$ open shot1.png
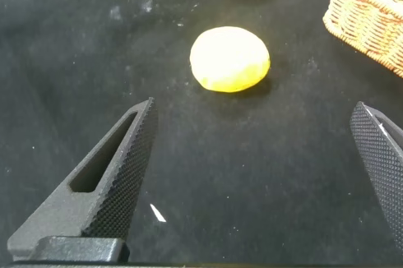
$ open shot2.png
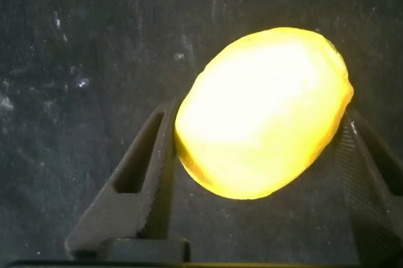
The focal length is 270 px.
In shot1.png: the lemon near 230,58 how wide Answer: 8.1 centimeters
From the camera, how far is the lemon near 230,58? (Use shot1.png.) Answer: 25.2 centimeters
